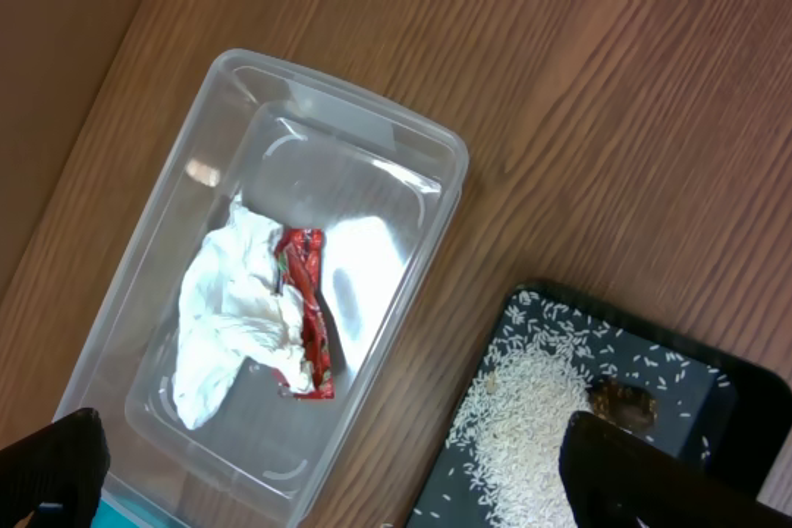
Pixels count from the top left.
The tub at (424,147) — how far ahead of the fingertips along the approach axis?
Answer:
About 24.9 cm
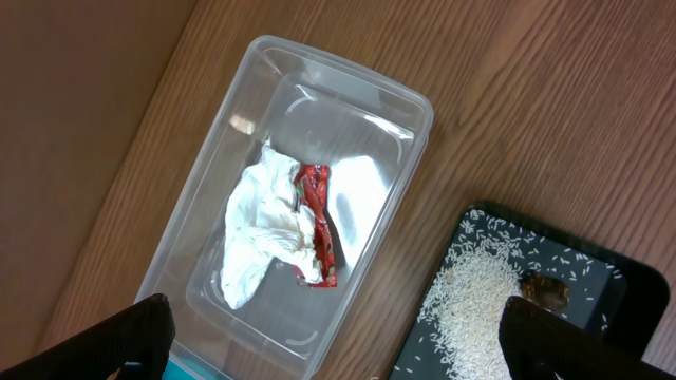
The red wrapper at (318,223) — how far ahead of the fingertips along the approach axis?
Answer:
About 25.1 cm
